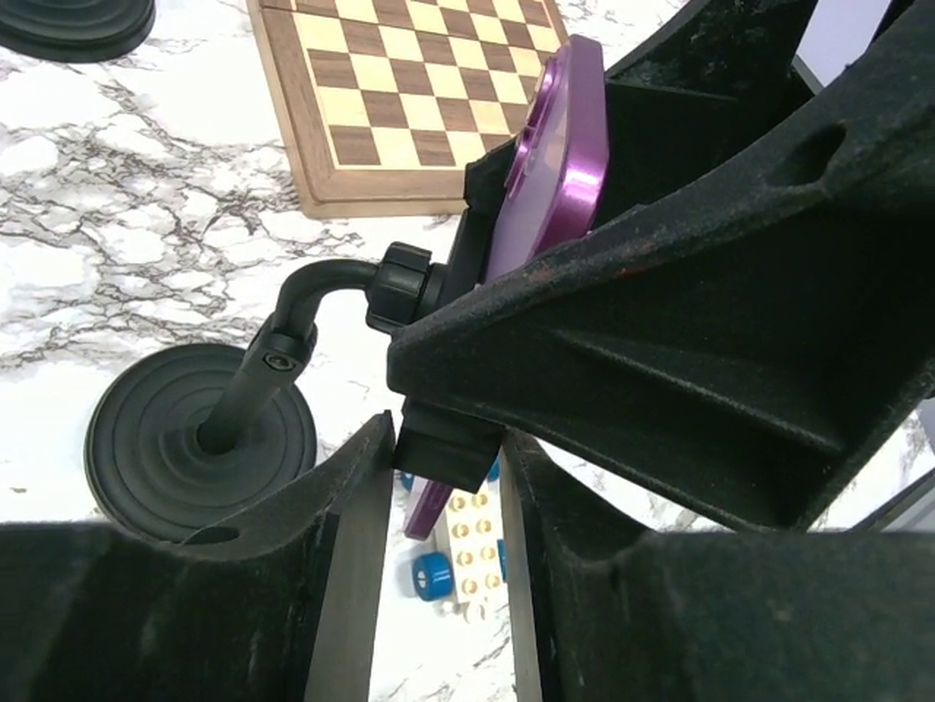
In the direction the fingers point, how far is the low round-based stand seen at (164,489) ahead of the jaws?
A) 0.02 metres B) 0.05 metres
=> B
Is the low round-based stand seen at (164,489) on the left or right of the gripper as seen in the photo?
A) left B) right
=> A
